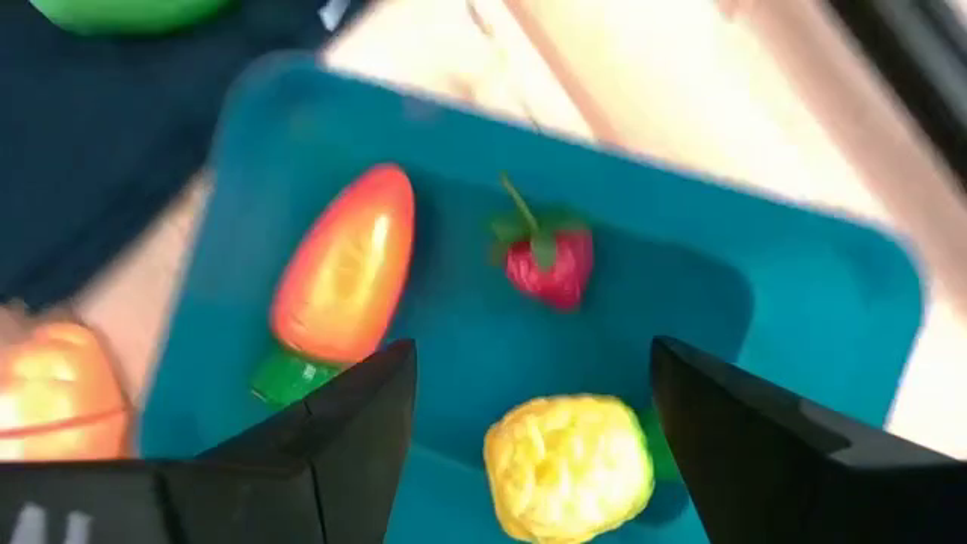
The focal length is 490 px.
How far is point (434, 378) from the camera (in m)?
0.20
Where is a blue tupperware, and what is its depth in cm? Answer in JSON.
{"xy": [736, 272], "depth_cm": 18.6}
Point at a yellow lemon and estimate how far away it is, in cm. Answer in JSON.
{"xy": [565, 448], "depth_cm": 14.3}
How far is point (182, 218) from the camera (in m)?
0.20
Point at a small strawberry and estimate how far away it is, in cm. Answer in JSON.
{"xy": [546, 250], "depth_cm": 16.0}
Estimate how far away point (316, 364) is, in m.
0.16
